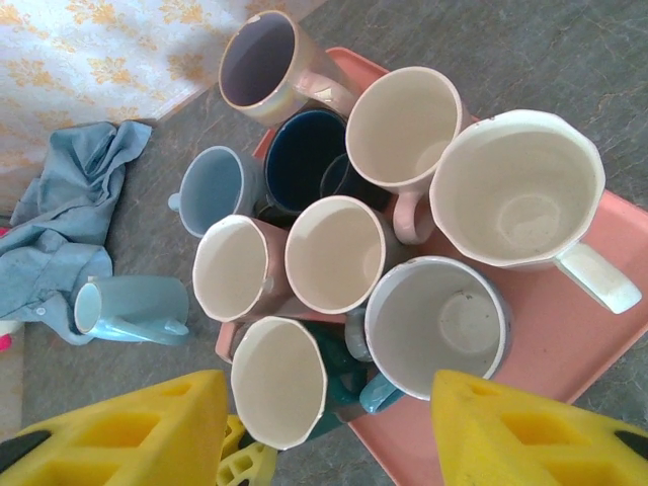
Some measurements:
- If x were measured leftward from the right edge, which of the pink tray located at (568, 339) and the image centre would have the higher x, the object or the centre? Return JSON.
- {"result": "the centre"}
- In a horizontally flipped print of this photo, which half, left or right, should you tell a friend to check for the part of the pink tray located at (568, 339)? Return JSON.
- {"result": "left"}
